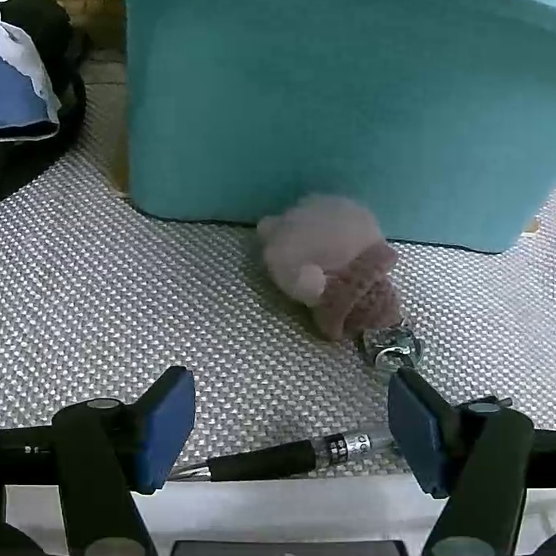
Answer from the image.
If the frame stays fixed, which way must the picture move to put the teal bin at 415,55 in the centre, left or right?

left

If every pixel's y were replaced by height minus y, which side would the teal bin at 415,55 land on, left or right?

right

